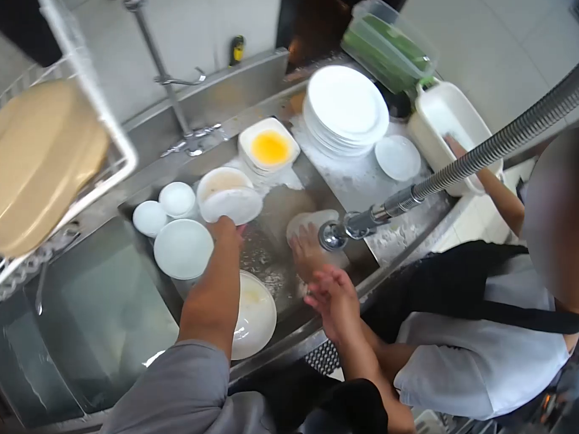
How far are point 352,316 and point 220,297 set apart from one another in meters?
0.24

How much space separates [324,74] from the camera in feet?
2.04

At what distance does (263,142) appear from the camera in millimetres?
773

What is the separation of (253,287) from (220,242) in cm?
17.2

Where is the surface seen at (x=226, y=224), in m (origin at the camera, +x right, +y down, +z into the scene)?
(-0.157, 0.019, 0.633)

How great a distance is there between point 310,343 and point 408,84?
0.92 metres

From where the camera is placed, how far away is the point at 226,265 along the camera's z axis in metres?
0.54

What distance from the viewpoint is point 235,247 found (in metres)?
0.61

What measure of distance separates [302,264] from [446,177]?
0.49m

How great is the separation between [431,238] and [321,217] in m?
0.35

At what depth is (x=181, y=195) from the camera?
74.4cm

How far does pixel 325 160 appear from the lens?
0.74 m

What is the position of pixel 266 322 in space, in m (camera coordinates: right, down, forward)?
(-0.053, 0.270, 0.628)

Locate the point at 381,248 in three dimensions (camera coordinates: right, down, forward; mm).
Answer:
(277, 94, 741)

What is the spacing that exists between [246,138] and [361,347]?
0.61 metres

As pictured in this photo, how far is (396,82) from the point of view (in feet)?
2.67

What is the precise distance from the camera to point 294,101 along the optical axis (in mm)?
775

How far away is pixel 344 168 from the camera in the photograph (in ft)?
2.48
